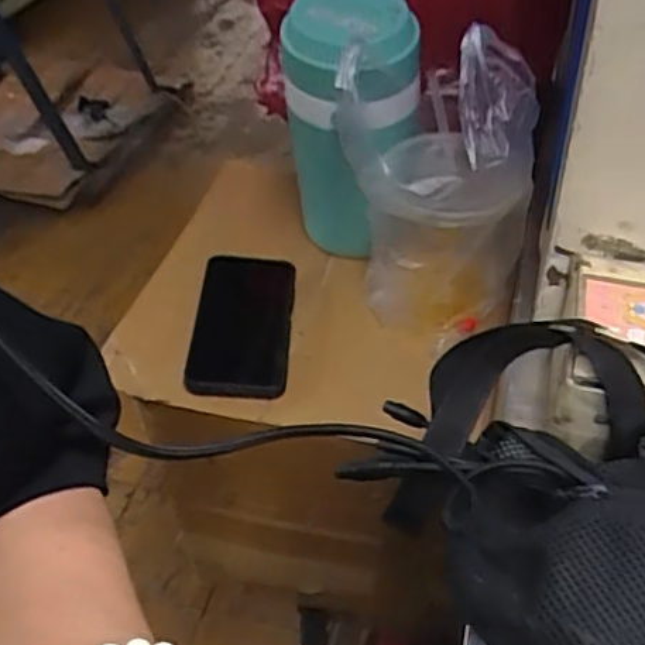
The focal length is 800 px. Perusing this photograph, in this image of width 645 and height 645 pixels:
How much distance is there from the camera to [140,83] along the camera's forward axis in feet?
8.149

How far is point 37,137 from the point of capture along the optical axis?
2352 millimetres

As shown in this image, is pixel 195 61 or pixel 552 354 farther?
pixel 195 61

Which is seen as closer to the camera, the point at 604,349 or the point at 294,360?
the point at 604,349

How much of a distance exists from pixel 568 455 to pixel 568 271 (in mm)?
157

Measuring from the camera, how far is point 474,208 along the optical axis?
59.4 cm

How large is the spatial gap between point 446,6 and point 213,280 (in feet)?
1.130

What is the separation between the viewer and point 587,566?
34.9 centimetres

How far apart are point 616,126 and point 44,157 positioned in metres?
2.112

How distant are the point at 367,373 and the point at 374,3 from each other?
0.956 ft

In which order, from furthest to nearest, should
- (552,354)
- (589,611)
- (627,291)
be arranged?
(552,354) > (627,291) > (589,611)

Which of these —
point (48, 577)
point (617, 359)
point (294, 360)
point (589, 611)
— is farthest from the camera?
point (294, 360)

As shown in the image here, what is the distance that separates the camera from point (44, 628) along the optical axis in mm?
254

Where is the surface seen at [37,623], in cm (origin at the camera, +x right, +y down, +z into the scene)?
(-8.9, 9.5, 25.5)

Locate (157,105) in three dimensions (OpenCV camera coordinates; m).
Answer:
(-0.459, -0.608, 2.432)

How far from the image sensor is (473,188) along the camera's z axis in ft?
1.934

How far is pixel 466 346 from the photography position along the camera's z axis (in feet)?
1.537

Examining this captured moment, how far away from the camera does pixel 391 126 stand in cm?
66.4

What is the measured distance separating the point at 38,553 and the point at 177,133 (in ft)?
7.006

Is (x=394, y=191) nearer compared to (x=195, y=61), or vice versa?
(x=394, y=191)

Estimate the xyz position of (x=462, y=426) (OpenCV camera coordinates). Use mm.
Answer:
(81, 60, 455)

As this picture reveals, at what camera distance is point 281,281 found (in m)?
0.771

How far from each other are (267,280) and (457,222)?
230 mm
